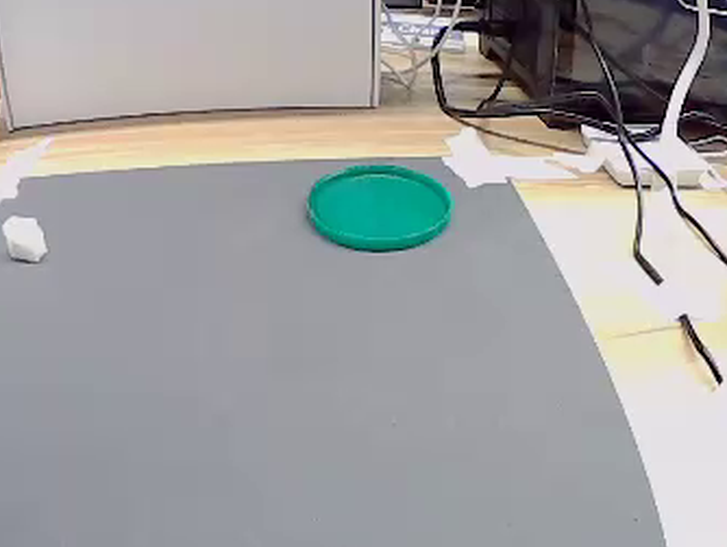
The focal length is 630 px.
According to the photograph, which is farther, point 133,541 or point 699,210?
point 699,210

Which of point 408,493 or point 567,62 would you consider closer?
point 408,493

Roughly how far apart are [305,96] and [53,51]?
0.228 metres

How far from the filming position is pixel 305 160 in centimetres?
42.9

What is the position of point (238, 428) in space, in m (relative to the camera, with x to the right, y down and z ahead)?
(-0.050, 0.064, 0.242)

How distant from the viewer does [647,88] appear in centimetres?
48.9

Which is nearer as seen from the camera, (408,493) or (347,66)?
(408,493)

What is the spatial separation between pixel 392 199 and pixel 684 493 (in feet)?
0.865

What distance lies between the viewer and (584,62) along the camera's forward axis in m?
0.461

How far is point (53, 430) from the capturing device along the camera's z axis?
23.0 centimetres

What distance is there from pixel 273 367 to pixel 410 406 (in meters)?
0.064

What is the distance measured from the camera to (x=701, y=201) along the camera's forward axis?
0.401 m

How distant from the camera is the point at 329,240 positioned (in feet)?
1.151

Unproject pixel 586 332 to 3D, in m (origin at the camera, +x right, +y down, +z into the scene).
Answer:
(0.114, 0.031, 0.289)

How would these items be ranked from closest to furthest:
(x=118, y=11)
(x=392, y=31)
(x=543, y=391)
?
(x=543, y=391)
(x=118, y=11)
(x=392, y=31)

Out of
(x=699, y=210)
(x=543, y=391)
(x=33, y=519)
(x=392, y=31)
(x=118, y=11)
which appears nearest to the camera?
(x=33, y=519)

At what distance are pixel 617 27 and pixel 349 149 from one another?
0.883 ft

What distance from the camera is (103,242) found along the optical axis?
13.57 inches

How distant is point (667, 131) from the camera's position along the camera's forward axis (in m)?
0.426

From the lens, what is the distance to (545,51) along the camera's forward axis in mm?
470

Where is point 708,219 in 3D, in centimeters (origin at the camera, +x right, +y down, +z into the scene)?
(26.7, -3.5, 38.2)

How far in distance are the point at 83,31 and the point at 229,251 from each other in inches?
10.37

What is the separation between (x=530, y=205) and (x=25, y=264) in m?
0.318
